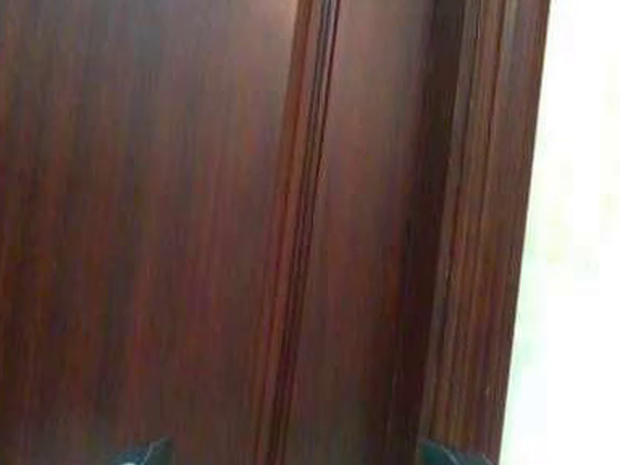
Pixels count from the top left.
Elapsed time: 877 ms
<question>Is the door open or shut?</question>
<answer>It looks shut</answer>
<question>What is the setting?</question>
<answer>Close up at a door and its frame</answer>
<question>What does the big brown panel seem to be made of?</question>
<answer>Dark, reddish-brown wood</answer>
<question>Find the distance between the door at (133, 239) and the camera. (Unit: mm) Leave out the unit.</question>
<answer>576</answer>
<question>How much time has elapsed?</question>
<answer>The elapsed time is 877 ms.</answer>
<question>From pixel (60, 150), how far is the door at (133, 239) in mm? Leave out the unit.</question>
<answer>109</answer>
